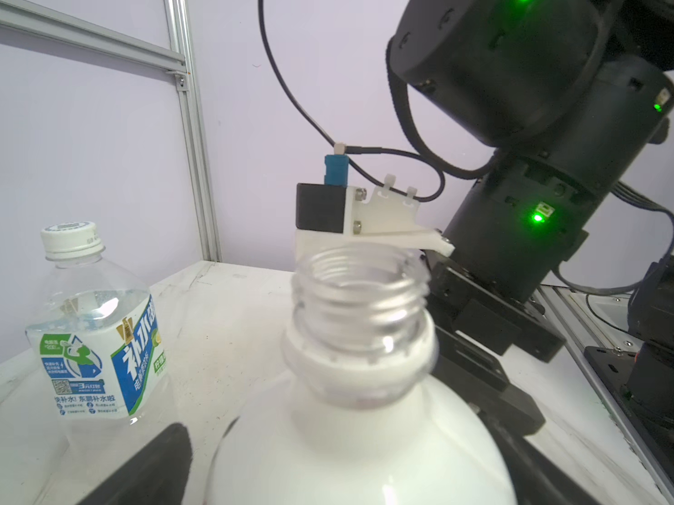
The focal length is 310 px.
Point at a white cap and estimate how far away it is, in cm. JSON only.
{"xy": [70, 234], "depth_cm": 20.1}
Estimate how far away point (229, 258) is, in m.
0.783
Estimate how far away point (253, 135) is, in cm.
66.3
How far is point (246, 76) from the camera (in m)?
0.626
